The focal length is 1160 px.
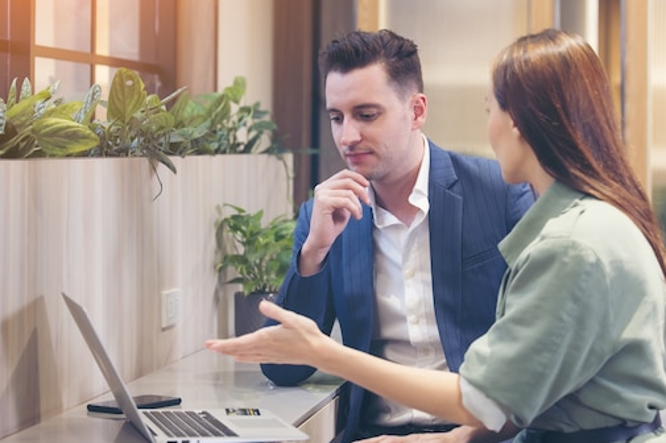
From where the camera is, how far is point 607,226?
5.39 ft

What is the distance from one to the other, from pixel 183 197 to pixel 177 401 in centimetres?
62

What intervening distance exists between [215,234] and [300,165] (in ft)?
3.02

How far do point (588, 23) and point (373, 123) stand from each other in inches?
47.1

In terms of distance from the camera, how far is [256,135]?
10.5 feet

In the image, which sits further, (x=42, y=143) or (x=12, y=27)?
(x=12, y=27)

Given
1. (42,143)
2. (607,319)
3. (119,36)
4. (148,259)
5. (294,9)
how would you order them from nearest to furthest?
(607,319) < (42,143) < (148,259) < (119,36) < (294,9)

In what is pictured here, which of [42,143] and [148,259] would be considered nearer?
[42,143]

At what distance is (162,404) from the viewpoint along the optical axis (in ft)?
6.95

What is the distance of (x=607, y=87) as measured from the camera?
5.76 feet

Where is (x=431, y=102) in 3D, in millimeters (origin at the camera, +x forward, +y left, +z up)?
(3461, -296, 357)

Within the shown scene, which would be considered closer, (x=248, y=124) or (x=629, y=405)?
(x=629, y=405)

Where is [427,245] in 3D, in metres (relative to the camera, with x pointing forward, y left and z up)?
(2.44, -0.20, -0.05)

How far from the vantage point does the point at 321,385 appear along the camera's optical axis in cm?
239

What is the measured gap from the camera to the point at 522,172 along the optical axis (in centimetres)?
178

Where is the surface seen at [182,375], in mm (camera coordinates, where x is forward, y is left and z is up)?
(2456, 319, -326)

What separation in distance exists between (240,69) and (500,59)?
1.80m

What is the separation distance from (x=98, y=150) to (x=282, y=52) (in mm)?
1499

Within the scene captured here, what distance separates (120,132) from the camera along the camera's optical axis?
2346 millimetres

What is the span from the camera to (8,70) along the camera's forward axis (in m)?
2.42

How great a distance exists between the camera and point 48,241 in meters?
2.01

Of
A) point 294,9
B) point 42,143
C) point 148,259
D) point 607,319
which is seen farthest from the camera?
point 294,9

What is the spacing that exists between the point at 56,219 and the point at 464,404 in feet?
2.69
